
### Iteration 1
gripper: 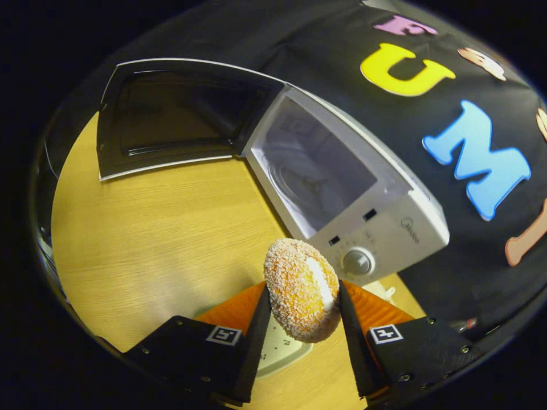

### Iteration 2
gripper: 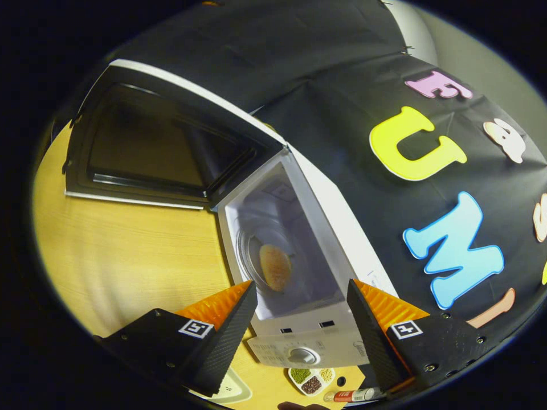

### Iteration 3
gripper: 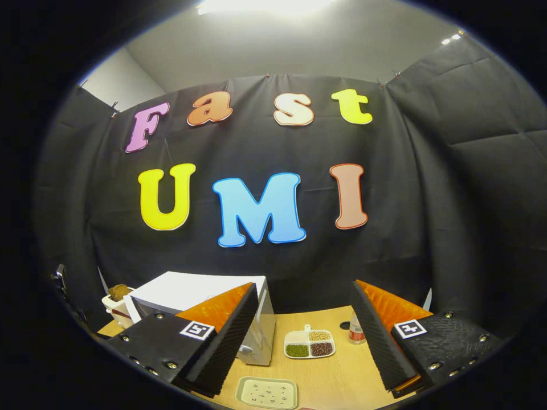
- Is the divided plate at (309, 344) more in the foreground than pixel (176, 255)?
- Yes.
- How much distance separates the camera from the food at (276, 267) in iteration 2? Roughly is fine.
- 335 mm.
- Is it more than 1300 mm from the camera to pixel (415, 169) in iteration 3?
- No.
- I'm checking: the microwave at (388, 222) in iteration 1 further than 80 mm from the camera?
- Yes.
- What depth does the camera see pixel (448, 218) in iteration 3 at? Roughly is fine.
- 437 mm.
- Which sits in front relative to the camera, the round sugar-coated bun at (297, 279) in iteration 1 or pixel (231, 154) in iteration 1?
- The round sugar-coated bun at (297, 279) in iteration 1.
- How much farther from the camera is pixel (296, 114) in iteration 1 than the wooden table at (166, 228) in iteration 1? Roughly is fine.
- 122 mm.
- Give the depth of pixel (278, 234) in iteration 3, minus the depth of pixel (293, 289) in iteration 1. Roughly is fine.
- 592 mm.
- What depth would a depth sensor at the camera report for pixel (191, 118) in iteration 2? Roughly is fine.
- 181 mm.
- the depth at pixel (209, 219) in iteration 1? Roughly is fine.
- 292 mm.
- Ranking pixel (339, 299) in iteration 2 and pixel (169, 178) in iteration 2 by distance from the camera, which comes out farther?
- Pixel (169, 178) in iteration 2.
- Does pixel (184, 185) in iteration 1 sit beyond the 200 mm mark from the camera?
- Yes.
